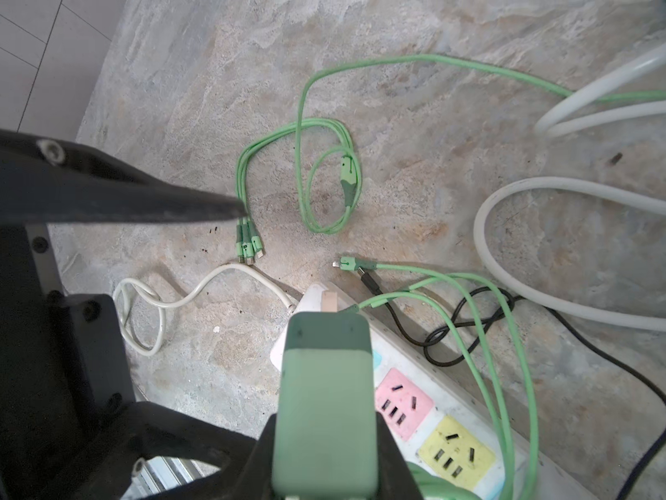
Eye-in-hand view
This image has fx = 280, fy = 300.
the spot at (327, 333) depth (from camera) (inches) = 3
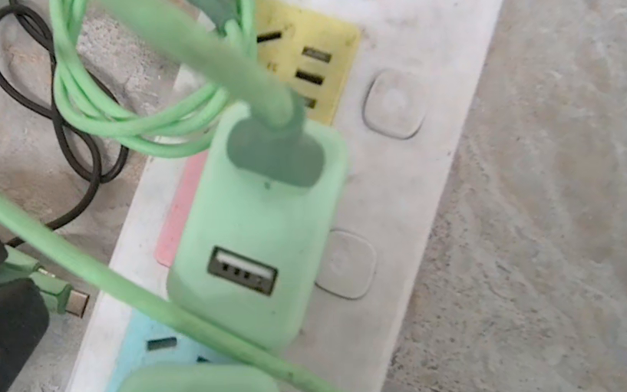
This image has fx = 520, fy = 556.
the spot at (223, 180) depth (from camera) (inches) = 4
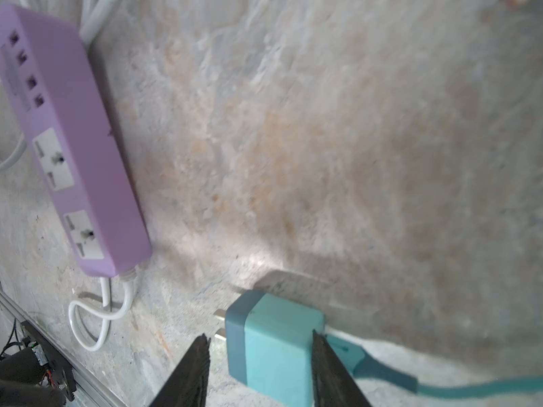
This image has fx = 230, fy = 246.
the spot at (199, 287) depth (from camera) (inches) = 6
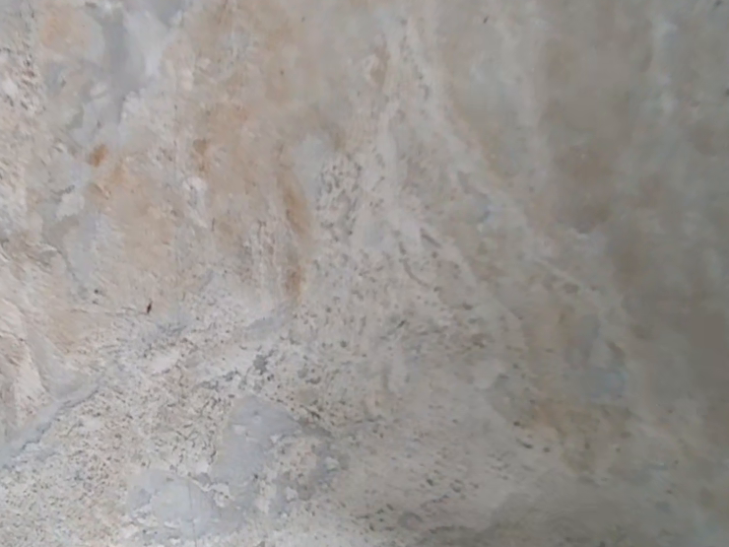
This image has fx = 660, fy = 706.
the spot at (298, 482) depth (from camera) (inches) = 5
